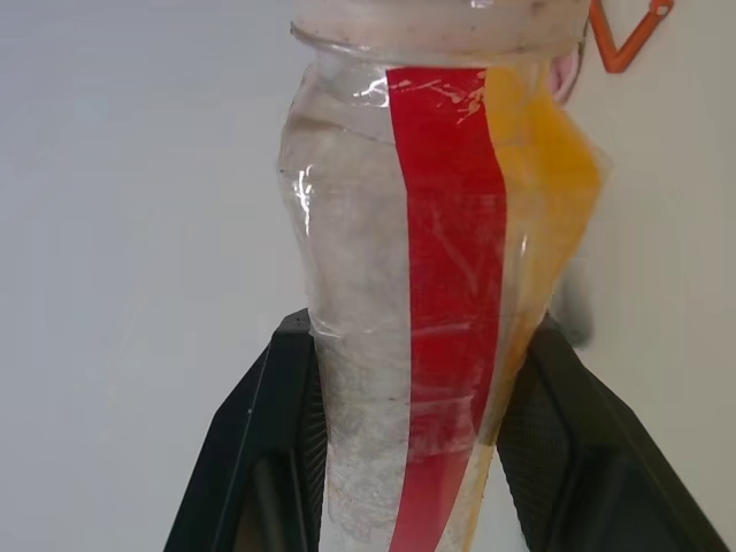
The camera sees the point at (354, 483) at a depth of 3.6 inches.
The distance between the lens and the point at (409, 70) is 2.4 inches.
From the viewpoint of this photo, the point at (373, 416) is 3.0 inches away.
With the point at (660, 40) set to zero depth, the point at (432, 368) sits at -10.9 inches.
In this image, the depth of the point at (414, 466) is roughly 3.3 inches.
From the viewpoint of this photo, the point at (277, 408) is 2.5 inches away.
